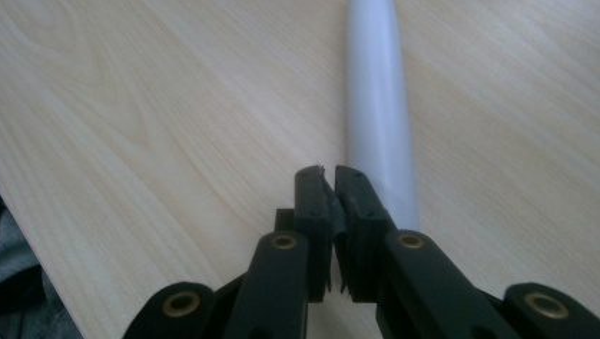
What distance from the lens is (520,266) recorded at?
12.1 cm

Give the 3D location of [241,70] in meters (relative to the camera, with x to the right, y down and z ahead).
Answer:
(-0.030, -0.050, 0.158)

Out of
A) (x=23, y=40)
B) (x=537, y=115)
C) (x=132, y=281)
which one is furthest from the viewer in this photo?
(x=23, y=40)

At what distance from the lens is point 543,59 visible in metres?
0.156

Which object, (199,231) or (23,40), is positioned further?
(23,40)

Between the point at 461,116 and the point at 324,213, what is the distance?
0.105 metres

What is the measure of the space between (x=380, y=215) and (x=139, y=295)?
0.102 meters

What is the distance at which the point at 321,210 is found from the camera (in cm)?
7.7

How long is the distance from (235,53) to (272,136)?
0.175ft

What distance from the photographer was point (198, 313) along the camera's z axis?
0.053 m

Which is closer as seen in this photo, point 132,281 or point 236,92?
point 132,281

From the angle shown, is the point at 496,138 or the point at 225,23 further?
the point at 225,23

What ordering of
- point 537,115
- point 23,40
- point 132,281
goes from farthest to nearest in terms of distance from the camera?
point 23,40, point 537,115, point 132,281

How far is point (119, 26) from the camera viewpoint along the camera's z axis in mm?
172

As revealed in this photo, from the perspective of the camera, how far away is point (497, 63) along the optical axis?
0.511 feet

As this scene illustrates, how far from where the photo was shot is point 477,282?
0.392 ft

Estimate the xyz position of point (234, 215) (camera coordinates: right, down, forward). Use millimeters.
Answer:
(-28, 19, 132)

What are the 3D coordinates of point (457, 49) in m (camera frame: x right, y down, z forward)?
(0.081, -0.062, 0.159)

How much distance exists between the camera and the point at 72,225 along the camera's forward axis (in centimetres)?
13.2

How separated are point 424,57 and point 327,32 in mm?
52

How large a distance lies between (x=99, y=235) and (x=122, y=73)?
83mm

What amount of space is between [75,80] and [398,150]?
6.47 inches

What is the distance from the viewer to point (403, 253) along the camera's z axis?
64mm
